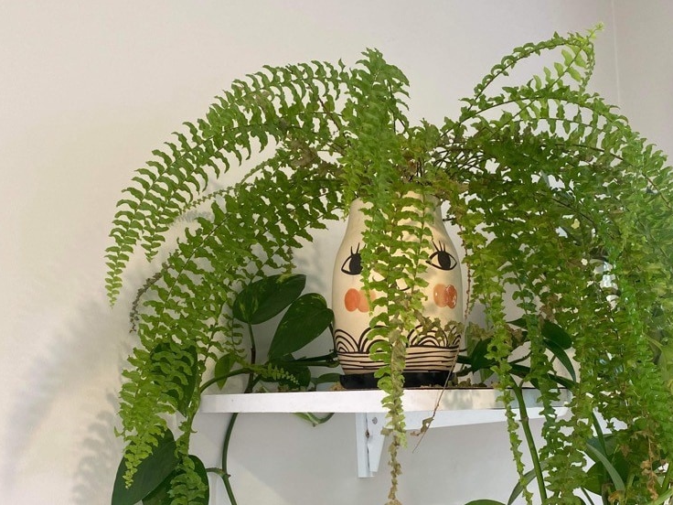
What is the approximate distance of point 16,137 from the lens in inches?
32.3

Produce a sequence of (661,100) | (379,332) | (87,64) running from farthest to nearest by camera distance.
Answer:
1. (661,100)
2. (87,64)
3. (379,332)

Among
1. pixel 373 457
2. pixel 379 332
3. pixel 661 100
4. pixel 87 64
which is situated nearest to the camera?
pixel 379 332

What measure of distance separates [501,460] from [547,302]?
737mm

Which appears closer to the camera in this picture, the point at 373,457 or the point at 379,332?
the point at 379,332

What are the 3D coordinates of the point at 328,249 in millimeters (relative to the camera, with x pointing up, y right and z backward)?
(5, -12, -1143)

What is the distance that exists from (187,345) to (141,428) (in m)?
0.10

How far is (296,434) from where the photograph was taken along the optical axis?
1.05 meters

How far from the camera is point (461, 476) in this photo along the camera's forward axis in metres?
1.32

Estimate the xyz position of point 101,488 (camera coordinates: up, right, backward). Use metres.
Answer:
(-0.27, -0.27, -0.83)

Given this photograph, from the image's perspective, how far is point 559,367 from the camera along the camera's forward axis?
153 cm

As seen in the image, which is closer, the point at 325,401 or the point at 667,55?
the point at 325,401

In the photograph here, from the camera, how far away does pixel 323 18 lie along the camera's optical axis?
4.03 ft

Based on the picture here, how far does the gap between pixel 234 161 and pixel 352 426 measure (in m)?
0.45

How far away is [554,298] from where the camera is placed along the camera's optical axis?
791mm

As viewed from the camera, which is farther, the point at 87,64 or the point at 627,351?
the point at 87,64

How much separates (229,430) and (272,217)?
0.30 meters

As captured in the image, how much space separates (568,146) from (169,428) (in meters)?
0.58

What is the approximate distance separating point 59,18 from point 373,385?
23.2 inches

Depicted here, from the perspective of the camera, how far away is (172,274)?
35.8 inches

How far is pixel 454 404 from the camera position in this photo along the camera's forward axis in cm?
74

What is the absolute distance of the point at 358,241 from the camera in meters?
0.82

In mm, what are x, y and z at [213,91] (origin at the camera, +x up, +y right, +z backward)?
(235, -179, -1040)
